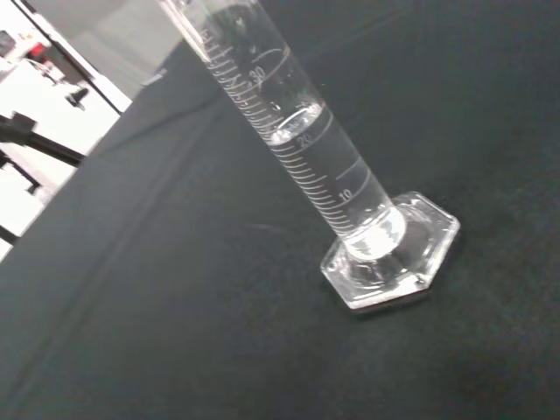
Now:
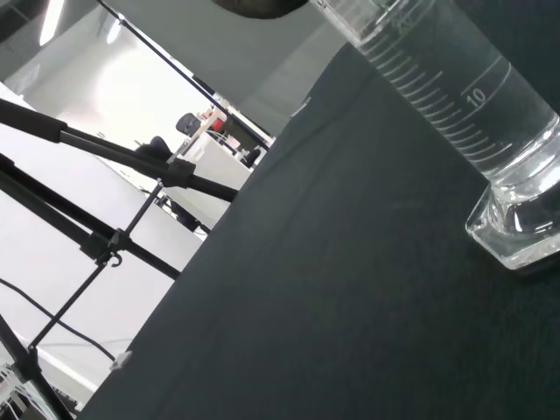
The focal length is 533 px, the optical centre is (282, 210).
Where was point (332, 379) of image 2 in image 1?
[207, 377]
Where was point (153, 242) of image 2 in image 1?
out of view
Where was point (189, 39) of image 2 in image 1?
out of view
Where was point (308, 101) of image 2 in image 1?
[163, 74]
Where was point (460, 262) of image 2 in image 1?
[314, 292]
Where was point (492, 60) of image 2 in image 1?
[358, 169]
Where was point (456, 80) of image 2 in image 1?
[334, 181]
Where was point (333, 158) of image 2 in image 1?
[197, 155]
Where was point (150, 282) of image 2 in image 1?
out of view
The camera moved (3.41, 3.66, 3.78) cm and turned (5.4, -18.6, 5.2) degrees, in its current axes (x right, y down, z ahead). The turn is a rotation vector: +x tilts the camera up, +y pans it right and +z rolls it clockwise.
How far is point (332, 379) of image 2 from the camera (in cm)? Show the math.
In image 1: (207, 377)
Lens distortion: small
Corrected for the turn = (207, 377) rotated by (-5.4, 18.6, -5.2) degrees = (401, 435)
Disparity in x = 401 - 332 = 69 px
Pixels from centre = 401 - 282 = 119 px
Depth = (focal length * move right - pixels from centre * move ahead) / disparity = (533 * 3.41 - 119 * 3.78) / 69 = (1817.53 - 449.82) / 69 = 1367.71 / 69 = 19.8 cm
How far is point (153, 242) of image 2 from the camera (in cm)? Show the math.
In image 1: out of view, so can't triangulate
Estimated depth ≈ 259.5 cm
